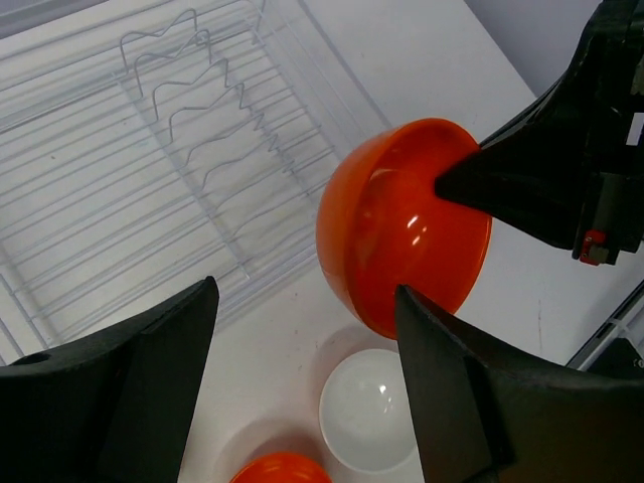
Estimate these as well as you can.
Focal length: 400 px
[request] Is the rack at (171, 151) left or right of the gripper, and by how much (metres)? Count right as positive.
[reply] -0.167
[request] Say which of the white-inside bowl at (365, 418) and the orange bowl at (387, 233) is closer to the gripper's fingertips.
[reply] orange bowl
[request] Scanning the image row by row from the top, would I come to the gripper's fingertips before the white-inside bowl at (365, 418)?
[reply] yes
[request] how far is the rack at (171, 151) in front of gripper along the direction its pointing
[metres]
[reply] 0.281
